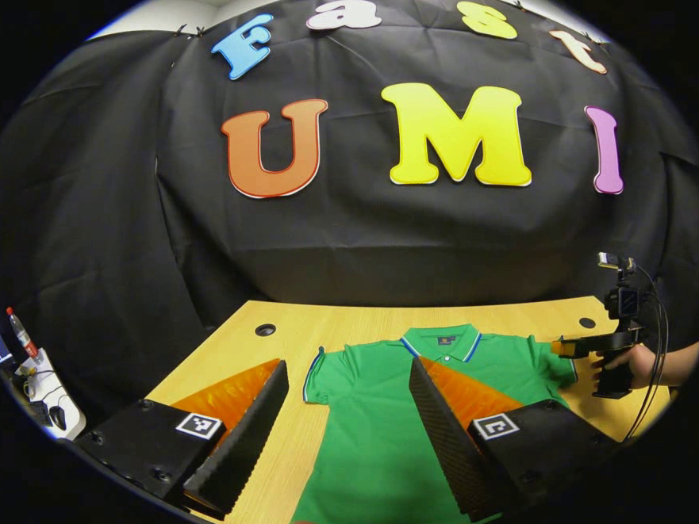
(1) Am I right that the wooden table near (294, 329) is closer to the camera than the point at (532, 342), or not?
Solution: No
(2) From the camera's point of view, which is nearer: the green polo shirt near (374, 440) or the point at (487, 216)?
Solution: The green polo shirt near (374, 440)
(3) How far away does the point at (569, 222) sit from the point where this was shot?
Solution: ~438 millimeters
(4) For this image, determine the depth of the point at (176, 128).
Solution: ~501 millimeters
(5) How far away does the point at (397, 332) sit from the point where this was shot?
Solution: ~506 millimeters
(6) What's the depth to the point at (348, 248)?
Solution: ~584 millimeters
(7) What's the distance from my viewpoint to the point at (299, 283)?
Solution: ~643 millimeters
